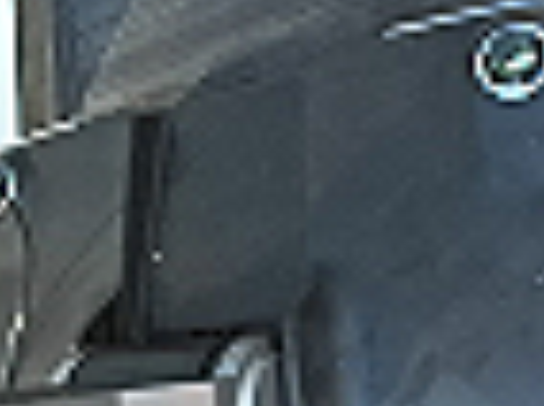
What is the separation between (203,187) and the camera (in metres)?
0.659

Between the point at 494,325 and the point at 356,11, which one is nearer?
the point at 494,325

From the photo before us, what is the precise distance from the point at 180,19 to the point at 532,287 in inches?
28.58

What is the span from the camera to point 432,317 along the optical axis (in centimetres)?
48.3

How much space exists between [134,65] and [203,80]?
13.6 centimetres

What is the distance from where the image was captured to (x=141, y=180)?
2.211 feet

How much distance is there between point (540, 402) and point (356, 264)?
0.161 m

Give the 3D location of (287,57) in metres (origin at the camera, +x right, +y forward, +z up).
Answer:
(0.021, 0.924, 0.201)

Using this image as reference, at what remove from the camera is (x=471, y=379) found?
45.9cm

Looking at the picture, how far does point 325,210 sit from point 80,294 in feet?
0.864

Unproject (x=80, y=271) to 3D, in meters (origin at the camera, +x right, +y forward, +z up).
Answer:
(-0.188, 0.655, -0.068)

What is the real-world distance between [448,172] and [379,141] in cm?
6.4

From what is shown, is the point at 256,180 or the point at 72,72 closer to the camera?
the point at 256,180

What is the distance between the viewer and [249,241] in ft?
1.996

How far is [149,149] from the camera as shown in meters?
0.688

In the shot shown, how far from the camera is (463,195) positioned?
0.497 m

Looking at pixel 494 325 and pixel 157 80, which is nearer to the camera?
pixel 494 325

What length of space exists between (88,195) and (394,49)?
336 millimetres

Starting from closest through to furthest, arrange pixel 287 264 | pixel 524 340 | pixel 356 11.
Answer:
pixel 524 340
pixel 287 264
pixel 356 11

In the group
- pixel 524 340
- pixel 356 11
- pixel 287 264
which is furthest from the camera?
pixel 356 11

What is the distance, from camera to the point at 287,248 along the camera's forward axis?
58.7cm

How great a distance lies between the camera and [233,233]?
621 mm

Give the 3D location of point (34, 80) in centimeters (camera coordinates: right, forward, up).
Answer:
(-40.6, 113.8, 21.0)
